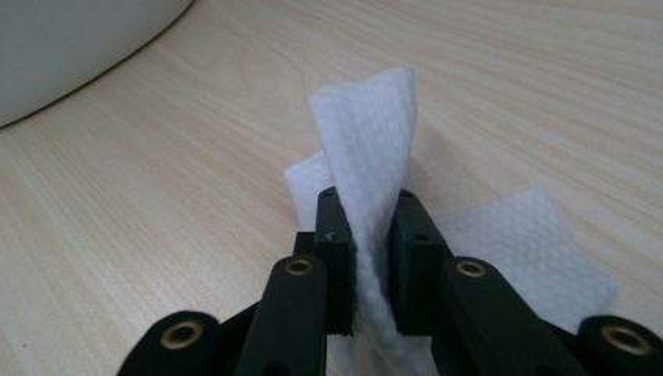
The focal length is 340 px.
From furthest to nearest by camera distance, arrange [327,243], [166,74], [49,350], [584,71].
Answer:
[166,74] → [584,71] → [49,350] → [327,243]

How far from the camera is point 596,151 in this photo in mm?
122

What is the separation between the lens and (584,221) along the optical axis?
0.111 m

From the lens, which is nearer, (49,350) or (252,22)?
(49,350)

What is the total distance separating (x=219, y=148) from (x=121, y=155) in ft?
0.149

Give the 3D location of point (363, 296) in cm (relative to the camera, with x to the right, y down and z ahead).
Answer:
(0.8, 2.6, 8.1)

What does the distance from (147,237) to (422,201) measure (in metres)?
0.103

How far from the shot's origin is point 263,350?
5.0cm

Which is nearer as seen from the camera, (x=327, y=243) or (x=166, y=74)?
(x=327, y=243)

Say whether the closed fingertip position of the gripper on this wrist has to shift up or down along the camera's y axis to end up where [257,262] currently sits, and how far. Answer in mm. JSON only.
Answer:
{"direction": "down", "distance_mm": 20}

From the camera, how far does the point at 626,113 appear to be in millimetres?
127

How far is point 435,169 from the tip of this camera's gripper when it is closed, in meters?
0.036

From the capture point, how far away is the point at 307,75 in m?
0.155

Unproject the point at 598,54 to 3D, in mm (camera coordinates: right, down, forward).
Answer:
(111, -56, 141)

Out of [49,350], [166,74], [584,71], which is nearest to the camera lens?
[49,350]

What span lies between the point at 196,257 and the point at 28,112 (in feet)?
0.391

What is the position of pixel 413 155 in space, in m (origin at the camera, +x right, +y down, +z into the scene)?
(0.032, -0.012, 0.130)

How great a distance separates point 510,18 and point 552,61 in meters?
0.031

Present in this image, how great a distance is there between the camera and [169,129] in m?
0.152

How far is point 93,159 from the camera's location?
150 mm

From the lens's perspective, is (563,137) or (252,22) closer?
(563,137)

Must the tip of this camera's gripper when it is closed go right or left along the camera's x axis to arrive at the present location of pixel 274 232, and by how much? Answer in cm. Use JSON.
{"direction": "left", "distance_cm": 2.9}

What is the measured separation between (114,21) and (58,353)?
0.142 m

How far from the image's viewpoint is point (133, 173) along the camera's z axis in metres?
0.143

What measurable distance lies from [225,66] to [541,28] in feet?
0.480

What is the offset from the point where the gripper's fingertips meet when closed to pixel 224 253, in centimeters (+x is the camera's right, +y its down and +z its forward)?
(-4.7, 1.7, 1.0)

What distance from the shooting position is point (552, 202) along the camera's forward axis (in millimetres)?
109
